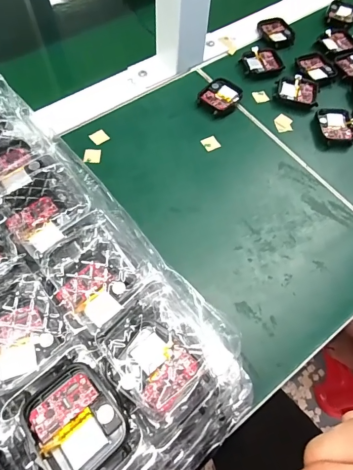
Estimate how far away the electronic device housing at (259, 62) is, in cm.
40.3
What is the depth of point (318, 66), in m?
0.400
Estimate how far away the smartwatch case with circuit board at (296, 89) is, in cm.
38.3
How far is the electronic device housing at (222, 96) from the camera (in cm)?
37.5
